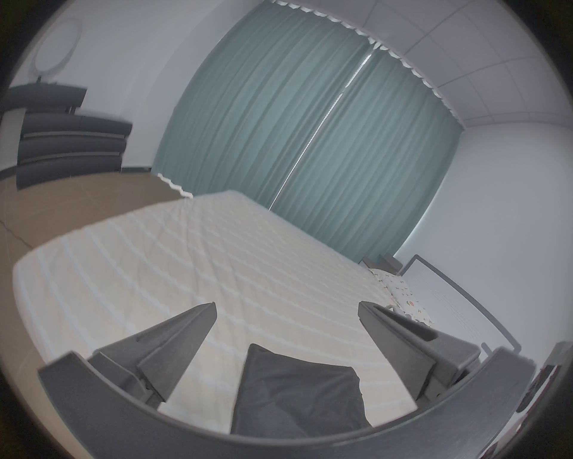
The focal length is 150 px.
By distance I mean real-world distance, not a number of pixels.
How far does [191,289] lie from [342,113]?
187.2cm

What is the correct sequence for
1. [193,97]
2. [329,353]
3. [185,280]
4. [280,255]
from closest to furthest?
[185,280]
[329,353]
[280,255]
[193,97]

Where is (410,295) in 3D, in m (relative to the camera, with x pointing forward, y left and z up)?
(1.103, -1.133, -0.607)

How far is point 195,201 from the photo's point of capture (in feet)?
2.354

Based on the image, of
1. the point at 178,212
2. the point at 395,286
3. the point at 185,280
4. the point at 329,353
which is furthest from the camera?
the point at 395,286

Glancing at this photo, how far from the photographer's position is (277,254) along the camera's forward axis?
2.446 ft

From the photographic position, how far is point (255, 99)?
1.312 meters

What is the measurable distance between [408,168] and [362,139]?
670 mm

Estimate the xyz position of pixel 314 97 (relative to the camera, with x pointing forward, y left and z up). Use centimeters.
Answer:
(128.7, -30.1, 135.9)

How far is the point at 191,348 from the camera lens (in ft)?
0.202

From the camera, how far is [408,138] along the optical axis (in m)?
1.340

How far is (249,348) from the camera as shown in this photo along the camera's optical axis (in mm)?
283

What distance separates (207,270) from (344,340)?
50.7 centimetres

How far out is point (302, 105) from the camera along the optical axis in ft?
4.342

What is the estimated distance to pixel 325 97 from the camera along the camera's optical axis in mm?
1282

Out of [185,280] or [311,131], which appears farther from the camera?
[311,131]

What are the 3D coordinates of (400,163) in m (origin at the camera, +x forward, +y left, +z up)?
(1.441, -1.313, 0.758)

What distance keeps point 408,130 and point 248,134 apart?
1.832 m

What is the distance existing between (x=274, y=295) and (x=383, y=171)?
1.740 metres

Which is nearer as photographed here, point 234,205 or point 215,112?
point 234,205

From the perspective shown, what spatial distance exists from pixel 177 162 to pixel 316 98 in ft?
5.661

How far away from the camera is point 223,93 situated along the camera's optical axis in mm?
1278

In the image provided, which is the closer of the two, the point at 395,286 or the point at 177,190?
the point at 395,286
